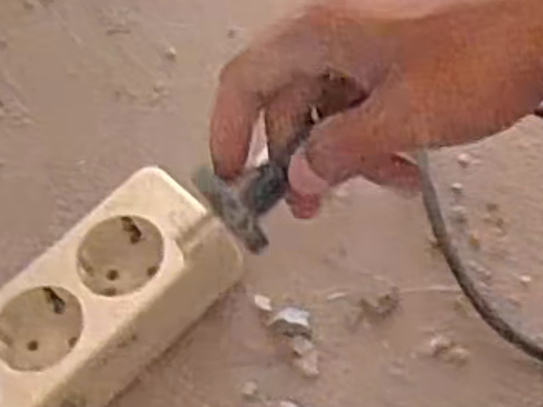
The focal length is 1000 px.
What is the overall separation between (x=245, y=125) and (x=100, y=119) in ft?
0.618

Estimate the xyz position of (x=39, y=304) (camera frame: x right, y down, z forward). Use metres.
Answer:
(-0.100, 0.044, 0.447)

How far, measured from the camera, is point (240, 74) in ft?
1.127

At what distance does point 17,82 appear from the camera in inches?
21.14

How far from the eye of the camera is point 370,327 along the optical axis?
0.456m

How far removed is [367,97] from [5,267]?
24.1 cm

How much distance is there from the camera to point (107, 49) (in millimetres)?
542

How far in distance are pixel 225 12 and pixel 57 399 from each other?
0.750 feet

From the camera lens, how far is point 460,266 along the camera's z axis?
464 millimetres

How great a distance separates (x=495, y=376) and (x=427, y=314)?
1.66 inches

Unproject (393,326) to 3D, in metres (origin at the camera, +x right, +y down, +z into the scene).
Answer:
(0.056, 0.056, 0.454)

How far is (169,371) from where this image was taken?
0.458 metres

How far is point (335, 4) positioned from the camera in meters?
0.319

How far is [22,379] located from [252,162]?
0.138 m

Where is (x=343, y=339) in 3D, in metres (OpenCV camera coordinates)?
(0.033, 0.062, 0.455)

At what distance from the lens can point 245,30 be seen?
1.767 ft

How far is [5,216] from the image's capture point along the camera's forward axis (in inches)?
20.01
